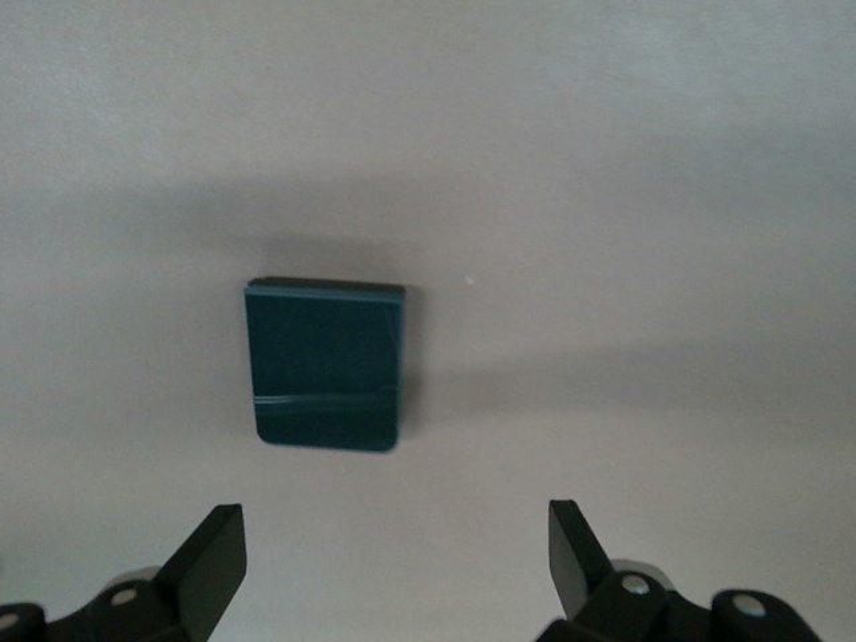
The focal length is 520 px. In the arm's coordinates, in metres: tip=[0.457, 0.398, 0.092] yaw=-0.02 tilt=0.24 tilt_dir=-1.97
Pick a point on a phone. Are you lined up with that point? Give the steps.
Phone: at (328, 364)
Spot straight below the gripper: (424, 377)
Offset right in the picture ≈ -0.042 m
Offset up in the picture ≈ 0.014 m
Picture right, in the arm's axes = (cos(yaw), sin(yaw)) = (cos(-0.02), sin(-0.02)) = (1.000, -0.020)
Picture up, in the arm's axes = (-sin(yaw), cos(yaw)) = (0.020, 1.000)
Move = offset right × picture right + offset up × picture up = -0.042 × (1.000, -0.020) + 0.014 × (0.020, 1.000) = (-0.042, 0.015) m
New position = tip + move = (0.457, 0.398) + (-0.042, 0.015) = (0.415, 0.413) m
Distance to move = √((-0.042)² + 0.015²) = 0.045 m
Lined up (within 0.02 m)? 0.045 ≥ 0.02, so no
